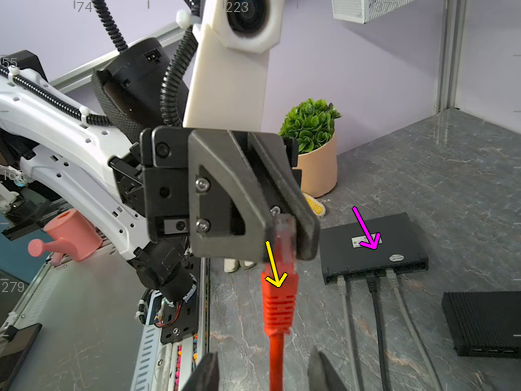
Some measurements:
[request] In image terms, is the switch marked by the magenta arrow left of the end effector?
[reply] No.
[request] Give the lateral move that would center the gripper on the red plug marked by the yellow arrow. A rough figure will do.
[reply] 7 millimeters right.
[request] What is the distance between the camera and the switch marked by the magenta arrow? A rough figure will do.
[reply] 433 millimeters.
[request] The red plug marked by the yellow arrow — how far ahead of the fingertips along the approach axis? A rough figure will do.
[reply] 15 millimeters.
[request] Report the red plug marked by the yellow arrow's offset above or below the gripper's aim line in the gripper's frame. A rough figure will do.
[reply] 23 millimeters up.
